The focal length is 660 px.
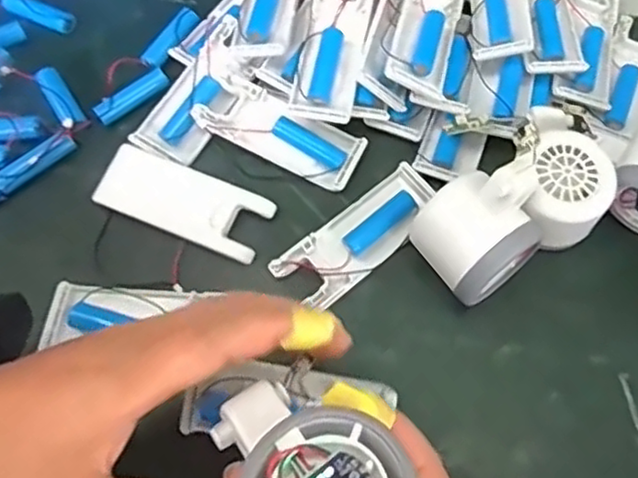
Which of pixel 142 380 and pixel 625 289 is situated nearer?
pixel 142 380

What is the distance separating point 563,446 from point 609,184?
0.466 feet

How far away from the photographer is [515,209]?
346mm

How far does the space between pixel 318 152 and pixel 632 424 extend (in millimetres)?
237

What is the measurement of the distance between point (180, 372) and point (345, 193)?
187mm

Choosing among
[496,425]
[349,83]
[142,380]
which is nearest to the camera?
[142,380]

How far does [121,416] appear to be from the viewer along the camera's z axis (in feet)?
0.828

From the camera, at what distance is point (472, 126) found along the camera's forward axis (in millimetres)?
394

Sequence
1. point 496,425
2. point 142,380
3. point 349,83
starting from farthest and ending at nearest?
point 349,83, point 496,425, point 142,380

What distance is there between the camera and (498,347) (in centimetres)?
37.7

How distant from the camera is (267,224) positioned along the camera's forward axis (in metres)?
0.414

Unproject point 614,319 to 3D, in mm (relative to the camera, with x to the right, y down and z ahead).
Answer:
(173, 46, 377)

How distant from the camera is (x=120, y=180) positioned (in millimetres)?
415

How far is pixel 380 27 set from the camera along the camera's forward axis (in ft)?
1.345

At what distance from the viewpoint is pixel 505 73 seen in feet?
1.352

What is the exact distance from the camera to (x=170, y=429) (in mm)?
369

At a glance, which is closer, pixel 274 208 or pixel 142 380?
pixel 142 380

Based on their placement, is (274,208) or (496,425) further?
(274,208)

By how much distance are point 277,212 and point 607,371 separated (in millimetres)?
212

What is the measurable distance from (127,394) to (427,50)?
0.262 metres

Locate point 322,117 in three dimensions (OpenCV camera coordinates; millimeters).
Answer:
(3, -77, 402)

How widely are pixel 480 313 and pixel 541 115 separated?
12.6 cm

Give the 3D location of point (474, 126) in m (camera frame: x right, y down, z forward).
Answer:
(0.098, -0.070, 0.393)
